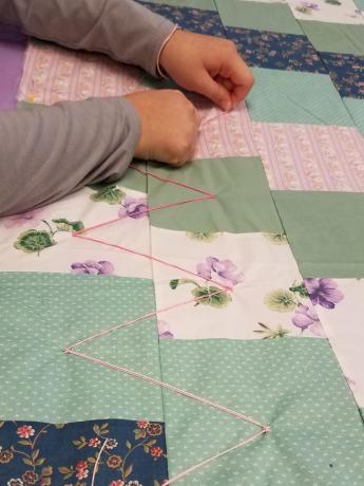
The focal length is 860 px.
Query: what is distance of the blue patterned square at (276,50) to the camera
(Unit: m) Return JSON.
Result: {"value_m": 0.981}
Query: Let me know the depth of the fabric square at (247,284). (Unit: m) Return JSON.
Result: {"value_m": 0.680}
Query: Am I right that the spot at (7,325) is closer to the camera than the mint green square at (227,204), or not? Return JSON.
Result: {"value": true}
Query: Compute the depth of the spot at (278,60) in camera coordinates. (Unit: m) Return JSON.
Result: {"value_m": 0.960}
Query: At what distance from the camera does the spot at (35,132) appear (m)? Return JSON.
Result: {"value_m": 0.694}
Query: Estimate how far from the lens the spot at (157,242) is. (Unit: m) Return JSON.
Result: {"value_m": 0.702}
